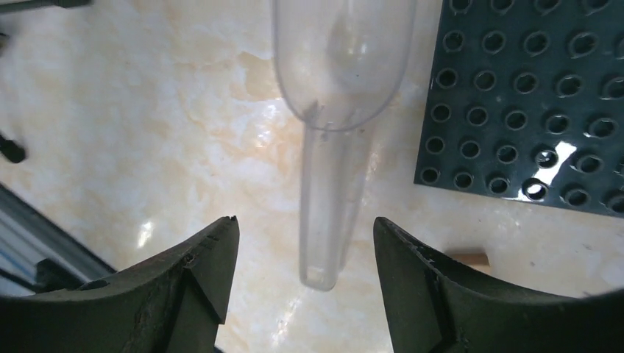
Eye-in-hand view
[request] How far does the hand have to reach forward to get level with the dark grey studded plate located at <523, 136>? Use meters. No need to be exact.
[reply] 0.03 m.
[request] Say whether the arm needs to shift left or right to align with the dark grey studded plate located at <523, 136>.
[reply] That's right.
